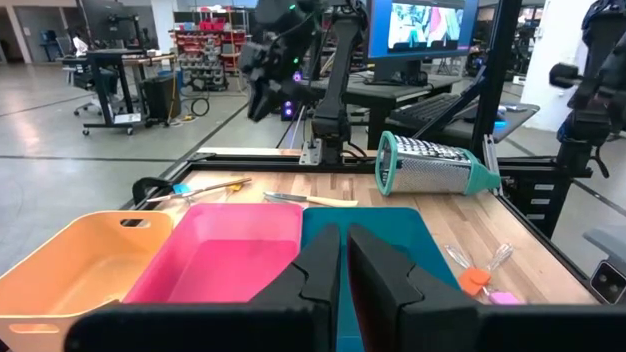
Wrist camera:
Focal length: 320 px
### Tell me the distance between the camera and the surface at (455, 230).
around 59.4 centimeters

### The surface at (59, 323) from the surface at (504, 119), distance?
around 124.7 centimeters

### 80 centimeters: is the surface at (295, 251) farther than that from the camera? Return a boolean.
false

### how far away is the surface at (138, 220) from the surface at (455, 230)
around 54.7 centimeters

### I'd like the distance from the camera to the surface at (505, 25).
around 69.1 centimeters

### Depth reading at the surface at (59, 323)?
around 31.7 centimeters

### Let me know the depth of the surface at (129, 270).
around 48.3 centimeters

